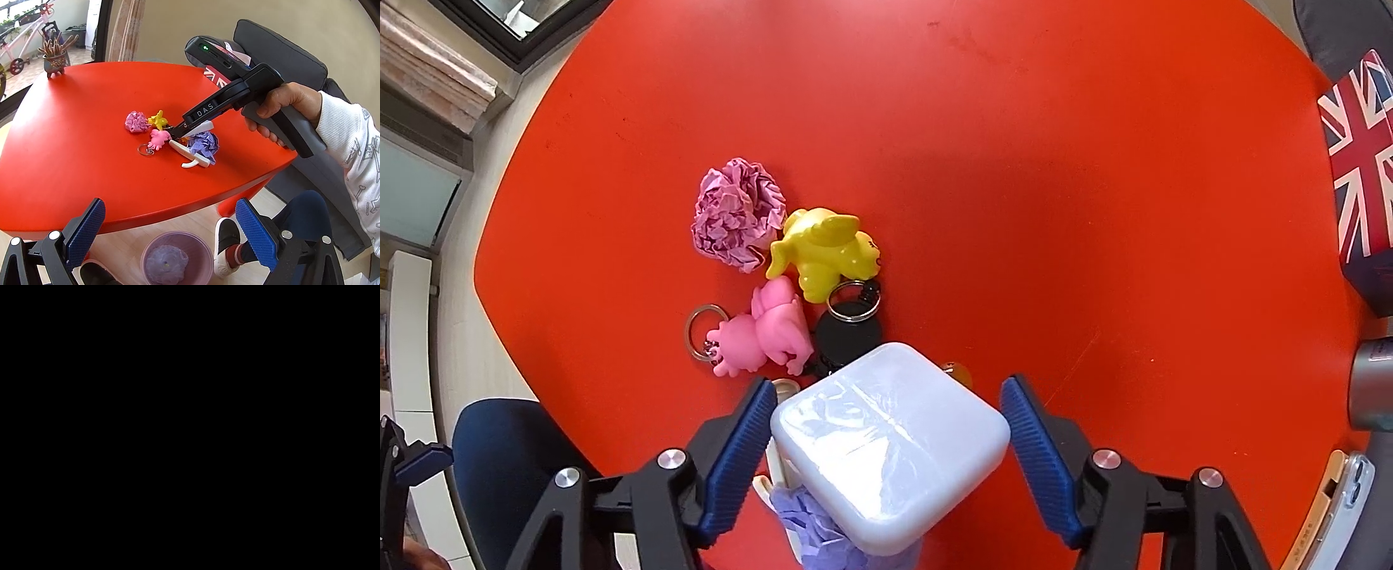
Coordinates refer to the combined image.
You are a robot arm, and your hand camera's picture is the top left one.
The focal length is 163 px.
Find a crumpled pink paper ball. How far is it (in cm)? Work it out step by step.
Position in the image: (135, 121)
Edge pixels: (127, 129), (145, 117)
Apparent size = √((145 - 127)² + (129 - 117)²) = 22 px
Physical size ≈ 3.8 cm
Distance from the camera = focal length · physical size / apparent size = 163 · 3.8 / 22 = 28.2 cm
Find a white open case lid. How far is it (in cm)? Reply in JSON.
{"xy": [190, 156], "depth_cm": 25.9}
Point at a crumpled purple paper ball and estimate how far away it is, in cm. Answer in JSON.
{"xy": [204, 143], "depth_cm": 24.7}
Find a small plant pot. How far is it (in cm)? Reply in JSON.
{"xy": [54, 58], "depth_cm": 30.5}
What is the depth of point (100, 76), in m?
0.40
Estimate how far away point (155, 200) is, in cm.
21.0
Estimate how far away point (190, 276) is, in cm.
45.0
